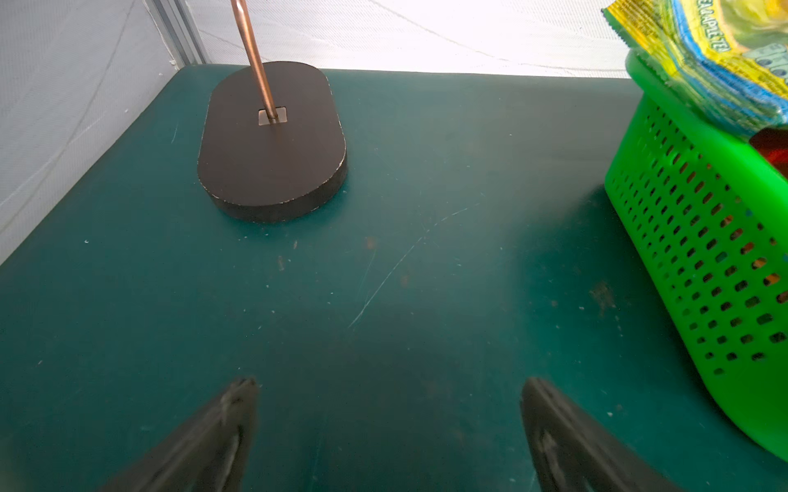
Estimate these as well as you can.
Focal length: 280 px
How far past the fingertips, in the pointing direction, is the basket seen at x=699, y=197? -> 7.7 centimeters
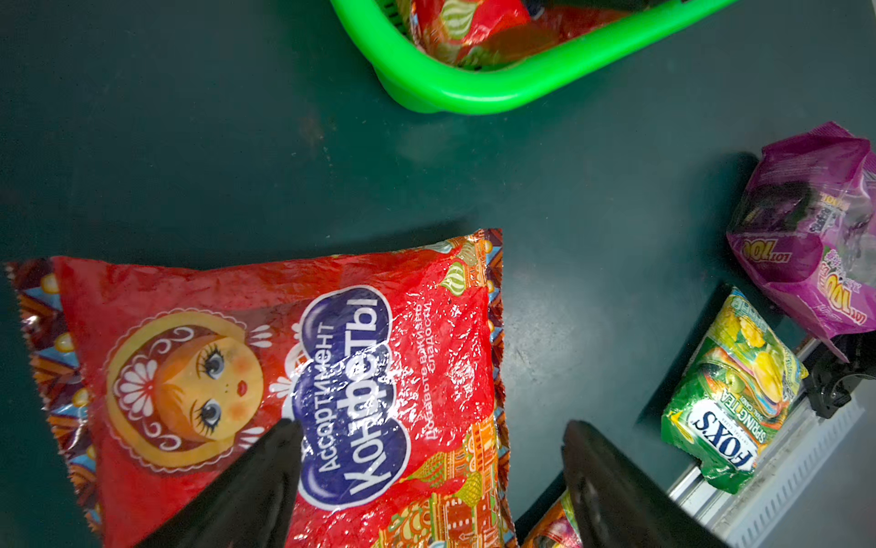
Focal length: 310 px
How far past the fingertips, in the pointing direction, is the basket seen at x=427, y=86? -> 8.7 centimeters
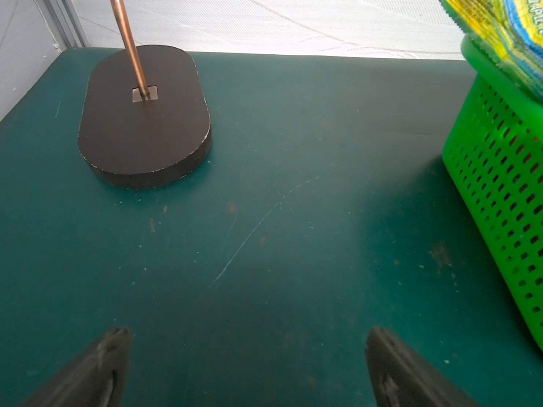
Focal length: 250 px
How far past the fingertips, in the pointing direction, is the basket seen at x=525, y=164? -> 7.8 centimeters
